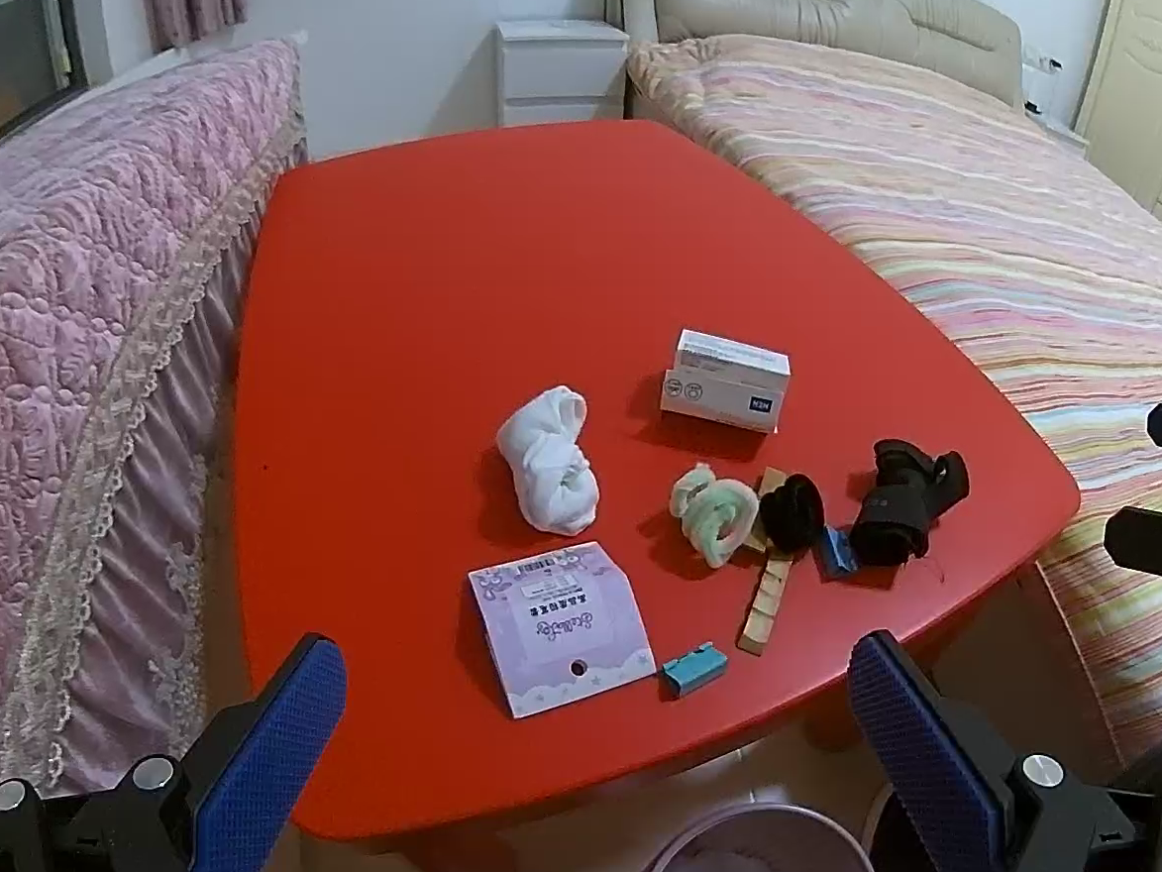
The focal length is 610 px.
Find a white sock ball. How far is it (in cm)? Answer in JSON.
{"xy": [550, 473], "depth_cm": 27.7}
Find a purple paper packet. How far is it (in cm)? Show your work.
Location: (560, 638)
Endpoints: (489, 648), (636, 604)
Apparent size = sqrt((636 - 489)^2 + (648 - 604)^2) = 153 px
Real size: about 6.4 cm
Distance from the camera = focal length * real size / apparent size = 610 * 6.4 / 153 = 25.5 cm
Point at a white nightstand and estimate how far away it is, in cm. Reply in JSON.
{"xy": [560, 71], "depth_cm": 142.1}
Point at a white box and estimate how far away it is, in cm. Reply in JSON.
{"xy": [726, 393], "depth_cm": 32.0}
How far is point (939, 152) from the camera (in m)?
1.074
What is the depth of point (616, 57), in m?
1.410
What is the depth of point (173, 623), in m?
0.319
